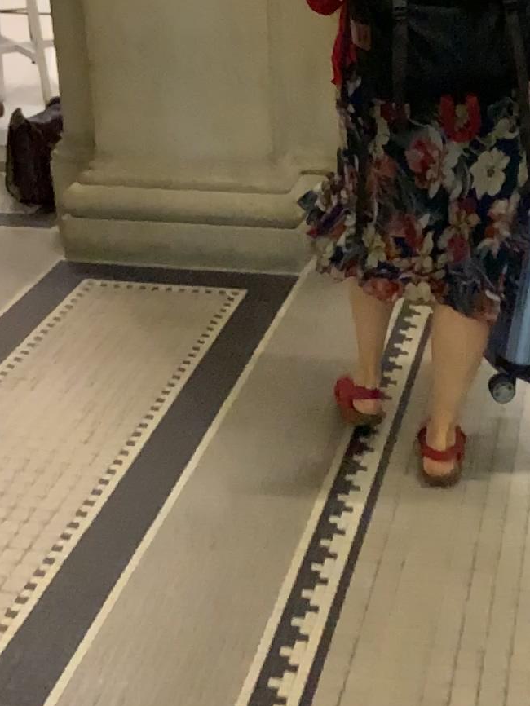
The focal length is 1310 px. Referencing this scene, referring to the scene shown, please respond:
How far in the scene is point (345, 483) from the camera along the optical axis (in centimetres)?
273

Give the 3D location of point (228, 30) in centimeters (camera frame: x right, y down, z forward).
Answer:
(-10, -88, 357)

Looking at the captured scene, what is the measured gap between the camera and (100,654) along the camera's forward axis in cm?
226

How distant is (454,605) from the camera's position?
2.34 metres

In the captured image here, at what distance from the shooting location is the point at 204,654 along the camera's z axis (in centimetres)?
225

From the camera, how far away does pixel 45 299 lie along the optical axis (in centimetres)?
367

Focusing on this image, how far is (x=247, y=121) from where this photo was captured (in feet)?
12.1

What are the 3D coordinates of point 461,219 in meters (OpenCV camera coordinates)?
(0.36, -0.25, 2.39)

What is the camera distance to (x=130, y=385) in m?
3.17

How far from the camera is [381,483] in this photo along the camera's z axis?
2719 millimetres

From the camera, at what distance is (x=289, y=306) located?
3.58 metres
